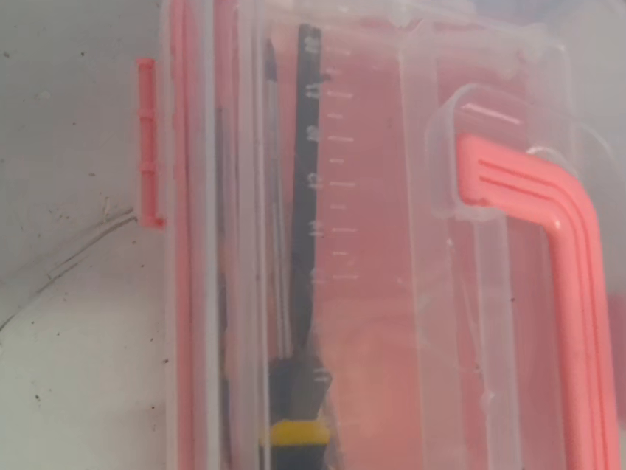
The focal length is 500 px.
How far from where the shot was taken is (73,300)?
0.712ft

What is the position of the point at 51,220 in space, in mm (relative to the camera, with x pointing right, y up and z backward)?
(-105, 5, -220)

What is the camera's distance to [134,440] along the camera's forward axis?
8.44 inches

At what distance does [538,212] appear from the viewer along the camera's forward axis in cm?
12.7

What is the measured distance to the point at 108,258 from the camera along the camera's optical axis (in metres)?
0.22

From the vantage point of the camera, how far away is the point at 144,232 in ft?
0.75

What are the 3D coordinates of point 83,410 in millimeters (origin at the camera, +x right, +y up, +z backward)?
(-91, -67, -211)

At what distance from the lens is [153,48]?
243mm

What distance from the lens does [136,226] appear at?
22.8cm

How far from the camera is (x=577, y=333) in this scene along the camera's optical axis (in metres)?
0.13

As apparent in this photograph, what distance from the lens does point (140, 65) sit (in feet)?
0.76

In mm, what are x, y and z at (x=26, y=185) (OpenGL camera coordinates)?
(-114, 18, -220)
